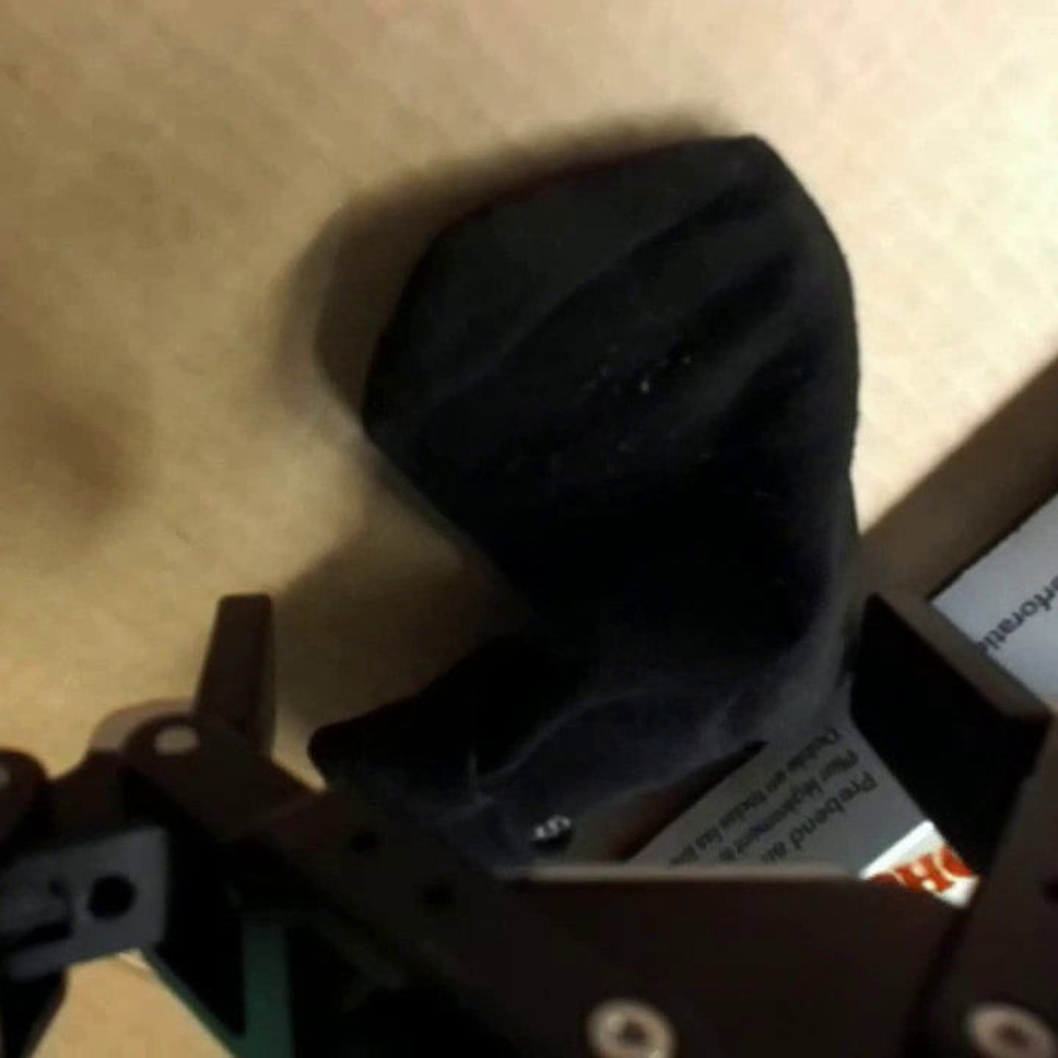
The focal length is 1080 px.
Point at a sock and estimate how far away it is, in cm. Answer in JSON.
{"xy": [616, 365], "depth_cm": 16.5}
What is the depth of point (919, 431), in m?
0.192
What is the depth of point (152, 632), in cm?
20.0
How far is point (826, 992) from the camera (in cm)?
8.3
